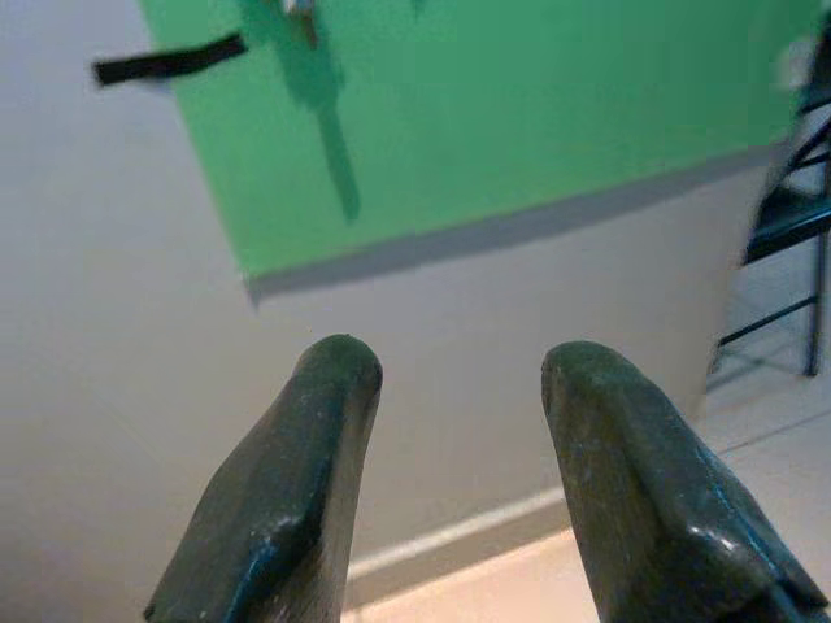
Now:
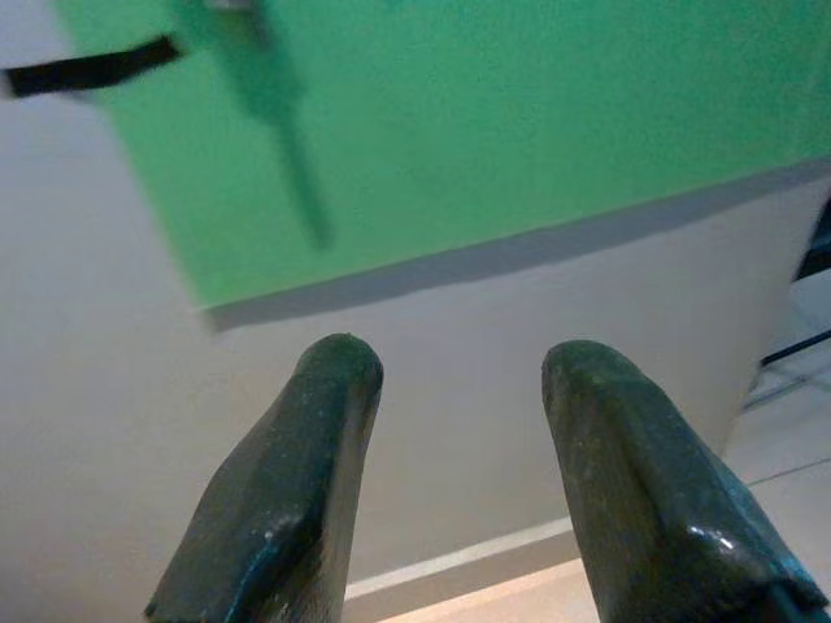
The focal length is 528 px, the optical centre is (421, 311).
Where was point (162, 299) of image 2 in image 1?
[209, 269]
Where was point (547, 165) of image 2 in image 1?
[541, 150]
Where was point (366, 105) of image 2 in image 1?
[394, 96]
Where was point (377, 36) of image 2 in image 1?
[405, 38]
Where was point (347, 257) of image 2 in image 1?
[372, 231]
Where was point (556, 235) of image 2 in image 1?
[548, 213]
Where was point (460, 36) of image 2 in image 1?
[472, 39]
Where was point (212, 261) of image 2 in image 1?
[256, 233]
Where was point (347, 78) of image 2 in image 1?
[379, 72]
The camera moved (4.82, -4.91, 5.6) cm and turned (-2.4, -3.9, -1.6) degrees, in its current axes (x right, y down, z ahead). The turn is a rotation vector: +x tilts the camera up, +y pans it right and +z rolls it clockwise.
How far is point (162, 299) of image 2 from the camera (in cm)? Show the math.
Same point in image 1: (209, 269)
Lens distortion: small
Corrected for the turn = (209, 269) rotated by (2.4, 3.9, 1.6) degrees = (250, 243)
Shift in x = 250 - 162 = 88 px
Pixels from centre = 250 - 421 = -171 px
Depth = (focal length * move right - pixels from centre * move ahead) / shift = (528 * 4.82 - (-171) * 5.6) / 88 = (2544.96 - (-957.6)) / 88 = 3502.56 / 88 = 39.8 cm
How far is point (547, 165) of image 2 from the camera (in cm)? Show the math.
Same point in image 1: (541, 150)
Lens distortion: small
Corrected for the turn = (541, 150) rotated by (2.4, 3.9, 1.6) degrees = (586, 126)
Shift in x = 586 - 547 = 39 px
Pixels from centre = 586 - 421 = 165 px
Depth = (focal length * move right - pixels from centre * move ahead) / shift = (528 * 4.82 - 165 * 5.6) / 39 = (2544.96 - 924) / 39 = 1620.96 / 39 = 41.6 cm
